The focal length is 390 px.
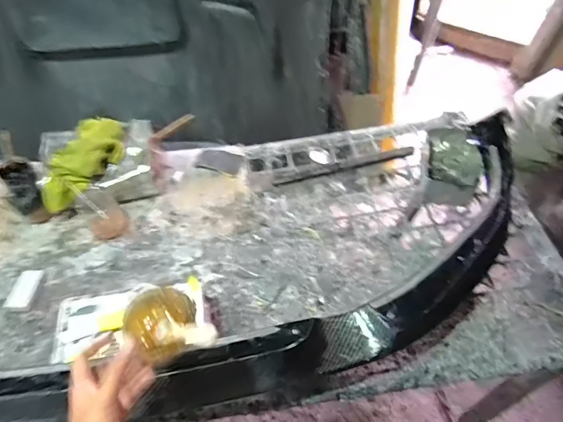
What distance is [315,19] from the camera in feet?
4.785

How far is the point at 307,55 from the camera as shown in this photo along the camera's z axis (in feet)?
5.100

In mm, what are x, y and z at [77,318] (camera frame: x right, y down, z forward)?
(-344, 181, 644)

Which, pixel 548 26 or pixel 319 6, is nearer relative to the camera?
pixel 319 6

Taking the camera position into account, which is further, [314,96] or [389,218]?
[314,96]

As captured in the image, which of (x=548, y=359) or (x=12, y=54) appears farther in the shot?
(x=12, y=54)

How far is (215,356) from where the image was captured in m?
0.594

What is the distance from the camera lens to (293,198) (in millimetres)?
917

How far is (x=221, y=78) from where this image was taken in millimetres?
1653

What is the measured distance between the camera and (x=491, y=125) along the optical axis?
2.816 feet

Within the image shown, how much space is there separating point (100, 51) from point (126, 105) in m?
0.233

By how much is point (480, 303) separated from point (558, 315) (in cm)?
12.7

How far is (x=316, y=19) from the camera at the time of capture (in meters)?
1.458

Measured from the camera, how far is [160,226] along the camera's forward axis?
88.9 centimetres

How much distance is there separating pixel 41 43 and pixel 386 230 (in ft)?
4.866

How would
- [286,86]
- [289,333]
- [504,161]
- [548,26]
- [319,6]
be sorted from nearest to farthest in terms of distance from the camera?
1. [289,333]
2. [504,161]
3. [319,6]
4. [286,86]
5. [548,26]

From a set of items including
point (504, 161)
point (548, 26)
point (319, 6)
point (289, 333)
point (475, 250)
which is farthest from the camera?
point (548, 26)

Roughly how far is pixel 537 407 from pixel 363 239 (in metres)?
1.119

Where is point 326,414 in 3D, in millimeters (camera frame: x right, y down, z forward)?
(155, 708, 1364)

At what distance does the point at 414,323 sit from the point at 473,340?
0.147 meters

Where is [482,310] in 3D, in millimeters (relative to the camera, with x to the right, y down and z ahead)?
(370, 183, 738)

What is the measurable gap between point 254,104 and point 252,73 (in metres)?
0.131

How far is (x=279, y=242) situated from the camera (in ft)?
2.789
